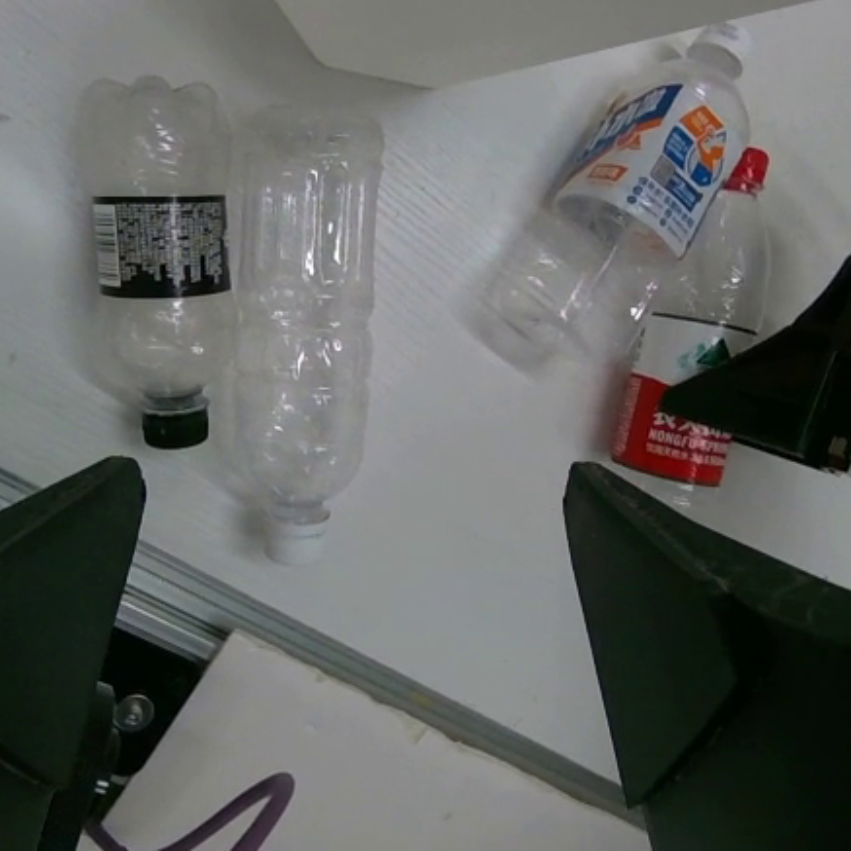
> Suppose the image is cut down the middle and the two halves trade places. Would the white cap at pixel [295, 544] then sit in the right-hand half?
yes
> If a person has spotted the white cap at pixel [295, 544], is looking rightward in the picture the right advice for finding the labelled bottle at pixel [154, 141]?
no
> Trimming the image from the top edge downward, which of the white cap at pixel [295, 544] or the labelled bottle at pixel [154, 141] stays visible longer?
the white cap
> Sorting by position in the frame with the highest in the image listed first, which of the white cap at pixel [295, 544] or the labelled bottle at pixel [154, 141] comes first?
the labelled bottle
